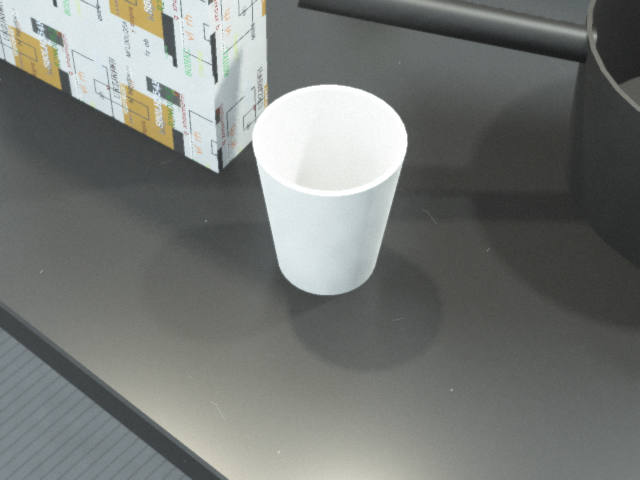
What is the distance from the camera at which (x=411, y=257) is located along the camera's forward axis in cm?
86.7

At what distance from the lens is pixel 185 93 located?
87.3cm

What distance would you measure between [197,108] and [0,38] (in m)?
0.170

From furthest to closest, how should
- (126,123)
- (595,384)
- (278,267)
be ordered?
(126,123), (278,267), (595,384)

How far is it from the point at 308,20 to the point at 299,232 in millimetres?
254

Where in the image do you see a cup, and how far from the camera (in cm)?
[328,158], 84.9 cm

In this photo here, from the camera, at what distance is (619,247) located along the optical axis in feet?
2.846

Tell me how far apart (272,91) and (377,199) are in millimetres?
203

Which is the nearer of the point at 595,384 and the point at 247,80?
the point at 595,384

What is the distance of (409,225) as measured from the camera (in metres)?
0.883

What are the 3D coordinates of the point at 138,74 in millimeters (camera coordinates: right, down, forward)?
(-112, -102, 890)

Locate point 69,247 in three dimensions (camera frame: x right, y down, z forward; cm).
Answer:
(-15.1, 0.5, 86.9)

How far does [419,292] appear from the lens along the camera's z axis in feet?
2.787

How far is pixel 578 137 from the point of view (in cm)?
86.7

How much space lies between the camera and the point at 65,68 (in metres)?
0.935

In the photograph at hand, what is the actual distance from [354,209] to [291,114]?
77mm

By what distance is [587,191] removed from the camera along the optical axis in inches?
34.34

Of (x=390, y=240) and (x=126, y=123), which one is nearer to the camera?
(x=390, y=240)
